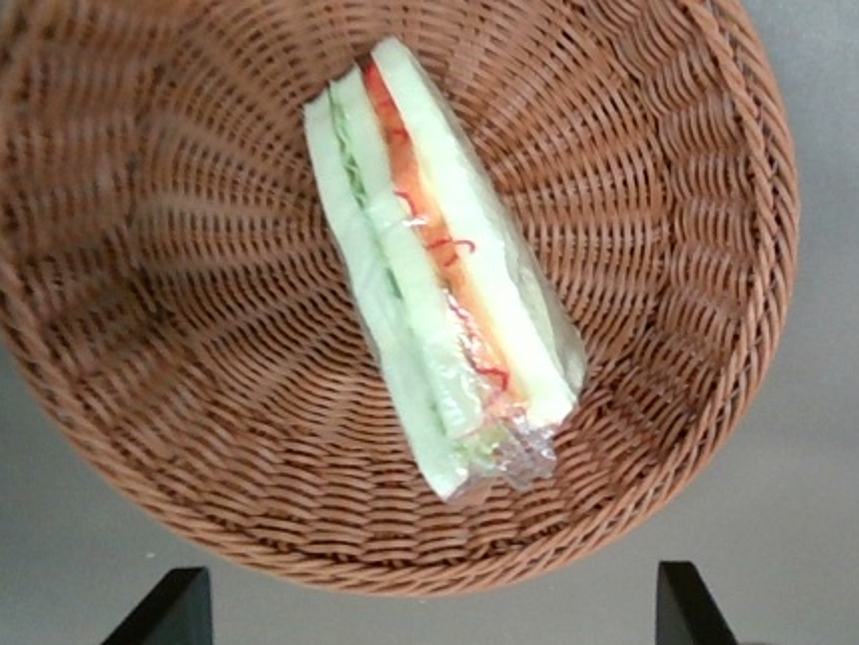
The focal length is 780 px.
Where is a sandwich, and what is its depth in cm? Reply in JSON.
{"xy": [437, 287], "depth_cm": 23.7}
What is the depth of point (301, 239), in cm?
32.0
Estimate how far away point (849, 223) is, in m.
0.342
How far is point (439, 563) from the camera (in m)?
0.323
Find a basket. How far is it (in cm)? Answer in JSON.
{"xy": [119, 385], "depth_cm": 30.7}
